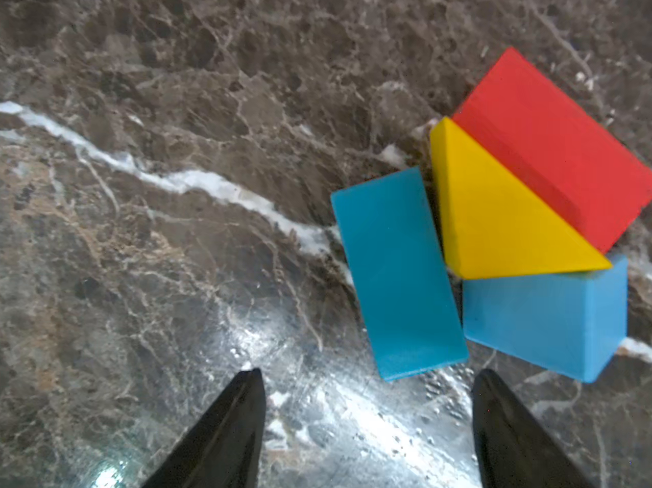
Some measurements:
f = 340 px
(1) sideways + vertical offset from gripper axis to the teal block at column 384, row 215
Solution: right by 0.6 centimeters and up by 3.4 centimeters
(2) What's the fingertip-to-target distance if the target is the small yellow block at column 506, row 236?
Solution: 5.5 centimeters
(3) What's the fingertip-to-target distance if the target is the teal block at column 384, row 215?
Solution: 4.6 centimeters
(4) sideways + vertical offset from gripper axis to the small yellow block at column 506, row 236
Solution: right by 3.8 centimeters and up by 3.7 centimeters
